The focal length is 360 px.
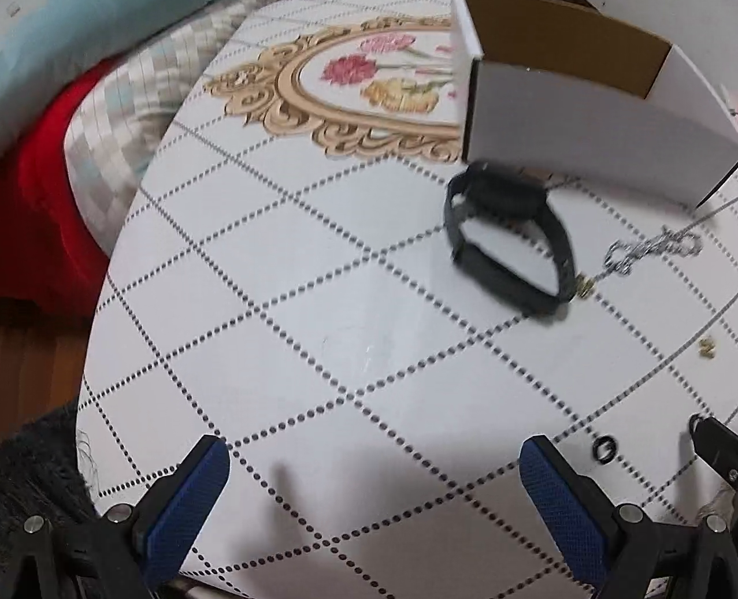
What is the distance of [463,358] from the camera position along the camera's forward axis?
0.493 feet

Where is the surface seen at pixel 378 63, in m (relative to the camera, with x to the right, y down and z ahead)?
(0.007, -0.188, 0.236)

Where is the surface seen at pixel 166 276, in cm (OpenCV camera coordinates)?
(-12.0, -1.6, 18.6)

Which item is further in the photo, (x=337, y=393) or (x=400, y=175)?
(x=400, y=175)

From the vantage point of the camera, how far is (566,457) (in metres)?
0.128

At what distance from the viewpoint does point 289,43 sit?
26.8 cm

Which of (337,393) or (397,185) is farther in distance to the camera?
(397,185)

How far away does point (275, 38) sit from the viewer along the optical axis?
27.7cm

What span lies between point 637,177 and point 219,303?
25.2 cm

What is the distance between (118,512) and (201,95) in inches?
12.55

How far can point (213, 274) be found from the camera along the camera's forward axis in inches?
7.14

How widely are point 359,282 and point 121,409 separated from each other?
0.155 metres

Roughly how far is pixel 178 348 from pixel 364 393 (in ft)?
0.336

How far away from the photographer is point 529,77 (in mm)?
124

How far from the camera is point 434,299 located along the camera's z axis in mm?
161

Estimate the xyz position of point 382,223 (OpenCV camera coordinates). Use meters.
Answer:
(0.007, -0.039, 0.179)

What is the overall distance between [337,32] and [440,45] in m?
0.099

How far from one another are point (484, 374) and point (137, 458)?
186 mm

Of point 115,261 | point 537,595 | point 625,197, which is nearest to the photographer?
point 537,595

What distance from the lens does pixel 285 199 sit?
0.193 m

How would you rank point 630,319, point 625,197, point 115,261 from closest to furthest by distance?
point 630,319, point 625,197, point 115,261

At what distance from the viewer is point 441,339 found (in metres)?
0.154

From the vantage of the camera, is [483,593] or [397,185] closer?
[483,593]
